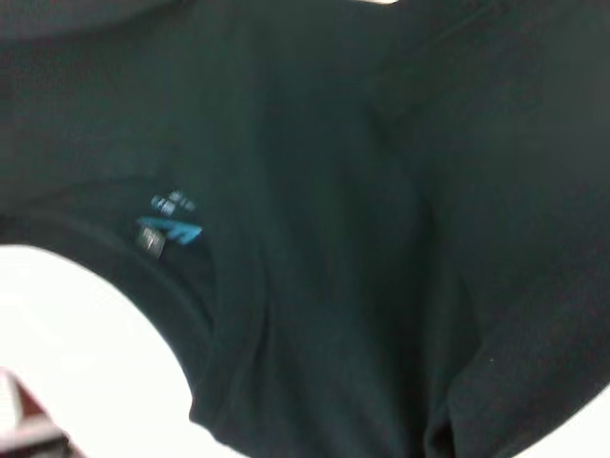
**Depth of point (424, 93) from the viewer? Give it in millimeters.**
About 253 mm.

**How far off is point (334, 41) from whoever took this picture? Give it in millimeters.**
Somewhere near 271 mm.

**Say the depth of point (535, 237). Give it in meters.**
I'd estimate 0.223 m.

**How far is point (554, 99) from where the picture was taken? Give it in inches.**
8.8 in or so.

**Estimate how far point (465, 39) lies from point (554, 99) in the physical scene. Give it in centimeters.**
approx 4.6 cm

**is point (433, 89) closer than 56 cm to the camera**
yes

